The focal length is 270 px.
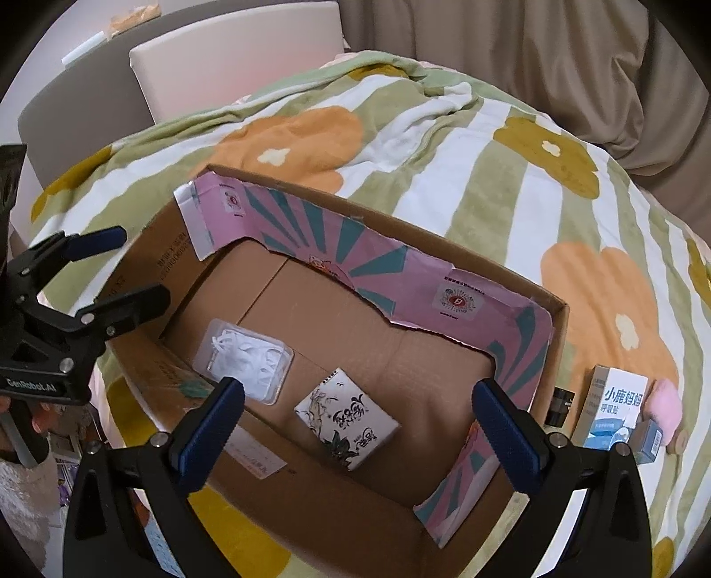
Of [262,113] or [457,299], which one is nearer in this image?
[457,299]

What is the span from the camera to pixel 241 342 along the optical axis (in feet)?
0.733

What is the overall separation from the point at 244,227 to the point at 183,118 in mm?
298

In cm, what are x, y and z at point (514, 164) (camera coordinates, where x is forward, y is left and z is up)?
(32.7, -24.4, 21.4)

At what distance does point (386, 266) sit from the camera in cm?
17.6

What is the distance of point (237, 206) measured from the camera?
0.245 m

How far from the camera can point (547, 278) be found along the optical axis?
243mm

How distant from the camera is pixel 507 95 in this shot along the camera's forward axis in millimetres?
478

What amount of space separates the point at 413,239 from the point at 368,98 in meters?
0.376

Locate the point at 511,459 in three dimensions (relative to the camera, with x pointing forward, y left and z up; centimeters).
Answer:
(6.8, -5.1, -5.1)

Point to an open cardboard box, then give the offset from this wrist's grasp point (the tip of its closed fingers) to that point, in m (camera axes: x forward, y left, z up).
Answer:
(555,320), offset (-0.012, -0.106, 0.028)

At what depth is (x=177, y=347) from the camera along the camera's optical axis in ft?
0.761

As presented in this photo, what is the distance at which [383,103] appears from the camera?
358 millimetres

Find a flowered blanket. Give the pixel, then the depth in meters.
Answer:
[489,187], 0.316 meters

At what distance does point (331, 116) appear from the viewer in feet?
1.183

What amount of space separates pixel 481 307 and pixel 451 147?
0.328 meters

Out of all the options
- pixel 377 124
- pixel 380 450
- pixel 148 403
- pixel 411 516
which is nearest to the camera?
pixel 148 403

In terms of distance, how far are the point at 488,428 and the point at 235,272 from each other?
0.878 feet

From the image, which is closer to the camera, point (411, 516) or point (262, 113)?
point (411, 516)
